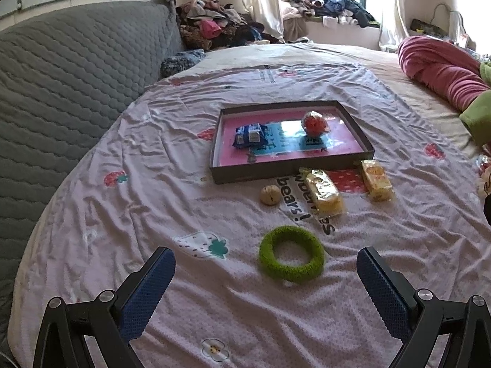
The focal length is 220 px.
Prompt: I'd like to know the width of the blue packet.
Response: Approximately 6.1 cm

Prompt: Judging from the image, how far is the toy @ (313,122) from the blue packet @ (250,135)?
Response: Approximately 12.9 cm

Prompt: Which is farther out, the blue packet or the pink strawberry-print sheet @ (229,333)?
Response: The blue packet

